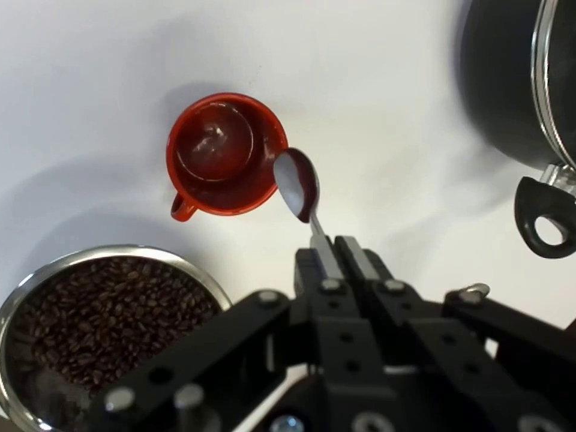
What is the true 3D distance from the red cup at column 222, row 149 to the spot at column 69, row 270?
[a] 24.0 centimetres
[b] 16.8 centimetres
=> b
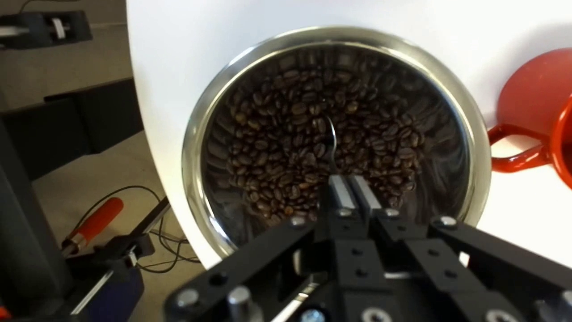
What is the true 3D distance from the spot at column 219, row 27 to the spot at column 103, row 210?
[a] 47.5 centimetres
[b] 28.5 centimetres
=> b
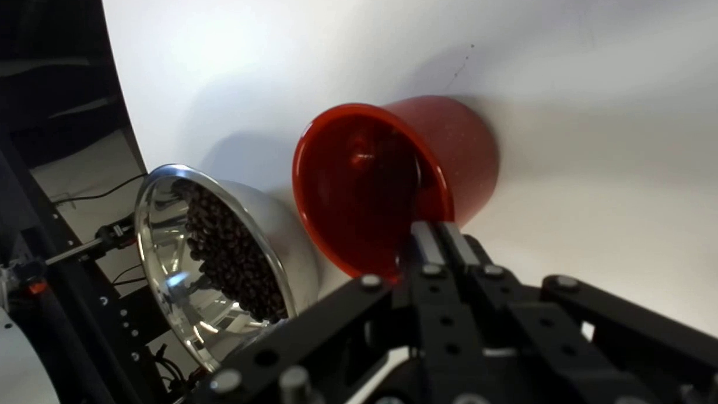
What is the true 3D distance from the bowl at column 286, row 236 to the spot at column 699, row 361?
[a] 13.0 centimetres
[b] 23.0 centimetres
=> b
